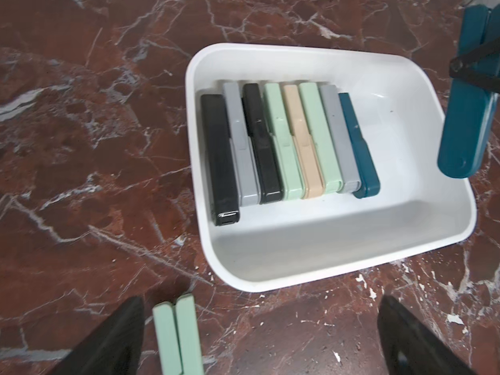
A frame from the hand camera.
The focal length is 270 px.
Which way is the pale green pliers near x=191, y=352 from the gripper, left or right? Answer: left
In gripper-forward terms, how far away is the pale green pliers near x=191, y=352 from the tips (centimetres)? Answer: 8.3 centimetres
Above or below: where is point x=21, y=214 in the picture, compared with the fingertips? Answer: above
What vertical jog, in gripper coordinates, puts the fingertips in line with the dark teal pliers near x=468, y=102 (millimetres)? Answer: up: 22 millimetres
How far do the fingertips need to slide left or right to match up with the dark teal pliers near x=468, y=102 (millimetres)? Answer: right: 185 millimetres
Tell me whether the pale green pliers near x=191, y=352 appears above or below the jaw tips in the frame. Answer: below
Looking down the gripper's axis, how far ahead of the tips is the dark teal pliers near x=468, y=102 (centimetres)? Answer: 17.1 centimetres
